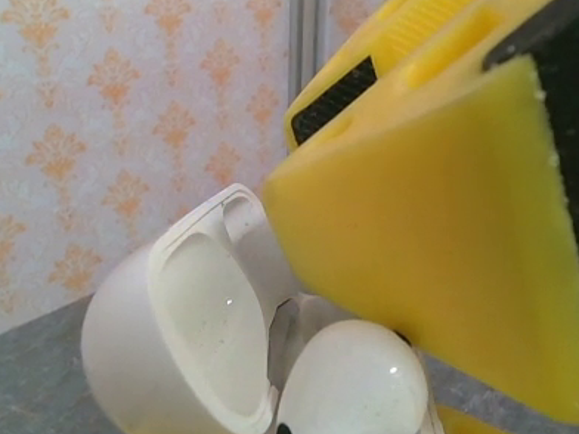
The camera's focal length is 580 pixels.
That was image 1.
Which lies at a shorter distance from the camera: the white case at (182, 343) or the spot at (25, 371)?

The white case at (182, 343).

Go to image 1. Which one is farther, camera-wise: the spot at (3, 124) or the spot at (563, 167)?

The farther one is the spot at (3, 124).

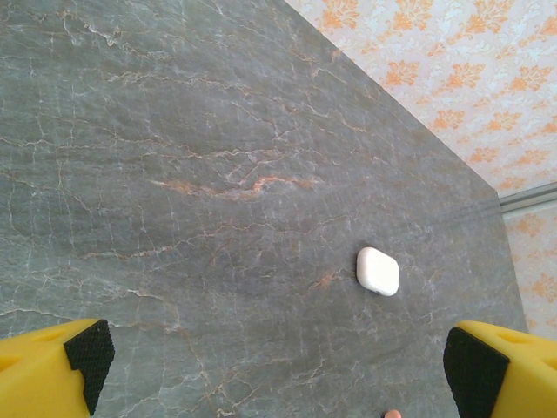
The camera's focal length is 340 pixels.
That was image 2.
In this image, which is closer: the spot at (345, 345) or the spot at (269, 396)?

It looks like the spot at (269, 396) is nearer.

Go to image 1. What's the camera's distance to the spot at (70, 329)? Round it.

About 58 cm.

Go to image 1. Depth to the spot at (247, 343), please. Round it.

That's 7 cm.

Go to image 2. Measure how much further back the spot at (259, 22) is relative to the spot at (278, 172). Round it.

Just about 5 cm.

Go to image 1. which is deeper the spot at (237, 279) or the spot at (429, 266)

My answer is the spot at (237, 279).

